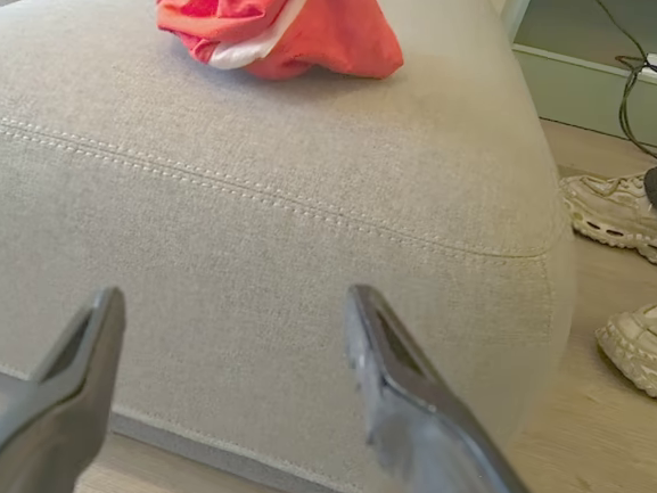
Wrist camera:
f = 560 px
Find which of the spot at pixel (550, 475) and the spot at pixel (75, 243) lies farther from the camera. The spot at pixel (550, 475)
How far from the camera would you say the spot at pixel (329, 205) is? 34.1cm
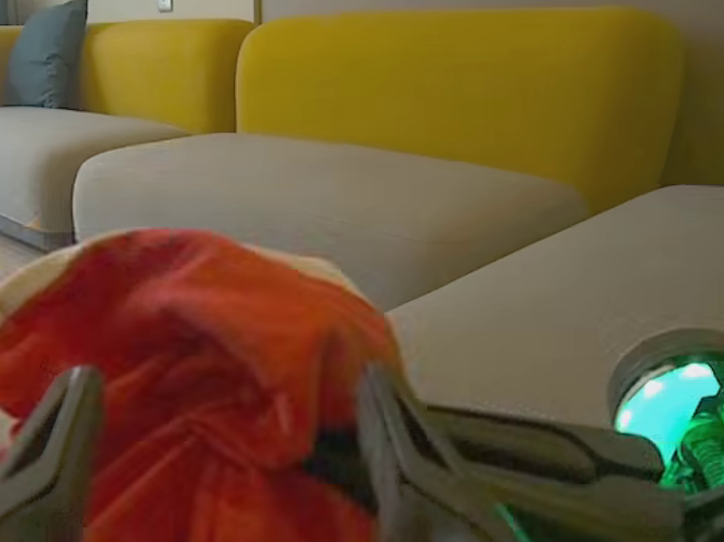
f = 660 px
Find which of the spot at pixel (281, 220) and the spot at pixel (429, 154) lies farther from the camera. The spot at pixel (429, 154)
How far from the camera would you say the spot at pixel (298, 163) is? 139.2cm
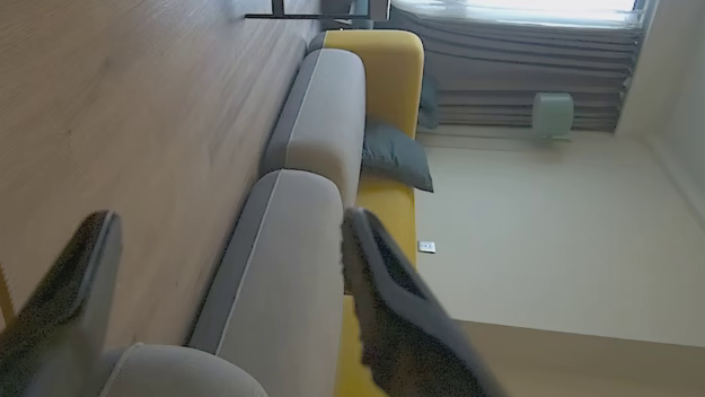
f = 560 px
Find which of the spot at pixel (227, 347) and the spot at pixel (205, 294) lies farther from the camera. The spot at pixel (205, 294)
How far from the camera would you say the spot at pixel (468, 117) is? 385.5cm
